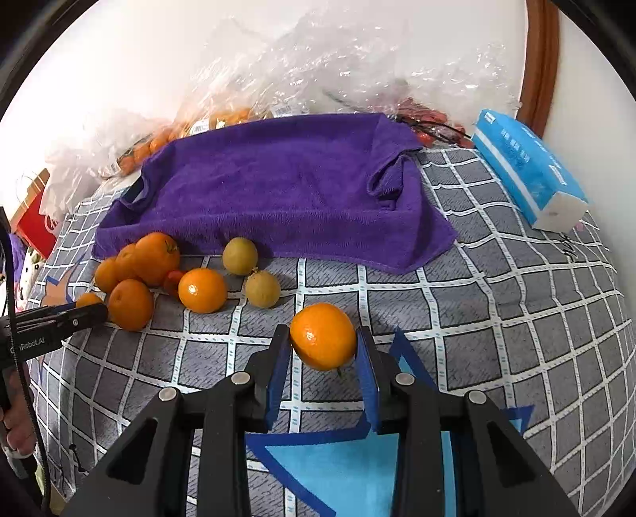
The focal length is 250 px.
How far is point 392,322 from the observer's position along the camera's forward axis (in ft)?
0.463

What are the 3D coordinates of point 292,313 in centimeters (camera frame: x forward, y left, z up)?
(15.6, 1.9, -2.8)

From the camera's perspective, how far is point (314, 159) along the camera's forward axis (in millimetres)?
259

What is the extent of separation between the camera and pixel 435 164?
0.240 meters

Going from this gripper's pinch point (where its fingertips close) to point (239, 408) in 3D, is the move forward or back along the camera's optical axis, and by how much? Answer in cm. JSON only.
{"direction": "back", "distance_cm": 6.4}

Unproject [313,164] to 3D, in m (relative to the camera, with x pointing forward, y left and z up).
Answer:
(0.252, 0.011, 0.118)

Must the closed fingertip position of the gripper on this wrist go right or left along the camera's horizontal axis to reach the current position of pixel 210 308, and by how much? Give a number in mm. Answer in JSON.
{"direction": "left", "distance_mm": 76}

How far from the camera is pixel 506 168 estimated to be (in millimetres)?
194

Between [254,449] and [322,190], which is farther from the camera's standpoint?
[322,190]

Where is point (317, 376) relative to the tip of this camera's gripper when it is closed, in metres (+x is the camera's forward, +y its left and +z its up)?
(0.002, 0.004, -0.023)

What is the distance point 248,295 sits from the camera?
0.153 m

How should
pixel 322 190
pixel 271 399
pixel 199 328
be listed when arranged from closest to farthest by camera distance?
pixel 271 399, pixel 199 328, pixel 322 190

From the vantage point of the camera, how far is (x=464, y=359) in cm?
12.2

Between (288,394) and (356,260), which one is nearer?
(288,394)

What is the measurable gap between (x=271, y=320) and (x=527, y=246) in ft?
0.721

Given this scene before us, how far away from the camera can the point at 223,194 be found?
238mm

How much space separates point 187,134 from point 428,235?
438mm

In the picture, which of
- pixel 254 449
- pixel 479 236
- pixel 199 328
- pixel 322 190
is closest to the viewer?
pixel 254 449

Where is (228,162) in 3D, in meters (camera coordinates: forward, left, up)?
(0.279, 0.122, 0.140)

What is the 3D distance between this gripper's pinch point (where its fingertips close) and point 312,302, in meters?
0.035

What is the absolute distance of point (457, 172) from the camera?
0.228 meters

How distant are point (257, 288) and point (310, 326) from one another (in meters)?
0.059

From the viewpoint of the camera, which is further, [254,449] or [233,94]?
[233,94]

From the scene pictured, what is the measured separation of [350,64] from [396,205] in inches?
8.15

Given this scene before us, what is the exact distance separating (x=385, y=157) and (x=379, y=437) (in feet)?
0.735

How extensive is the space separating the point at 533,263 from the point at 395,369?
163mm

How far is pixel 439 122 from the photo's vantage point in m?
0.272
